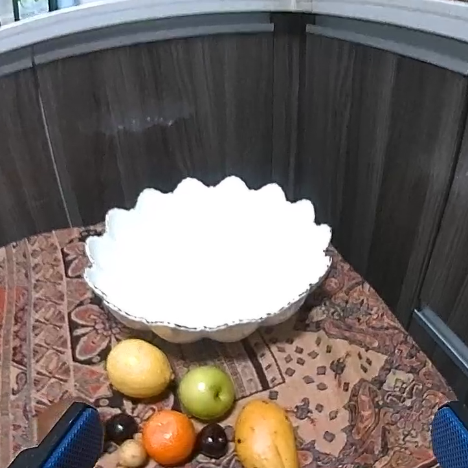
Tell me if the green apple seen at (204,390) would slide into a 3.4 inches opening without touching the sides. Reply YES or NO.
YES

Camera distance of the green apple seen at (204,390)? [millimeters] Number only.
332

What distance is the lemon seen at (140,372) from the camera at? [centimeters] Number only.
33.9

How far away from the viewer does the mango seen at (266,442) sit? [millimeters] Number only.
301

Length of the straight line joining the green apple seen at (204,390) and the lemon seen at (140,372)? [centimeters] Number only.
6.2

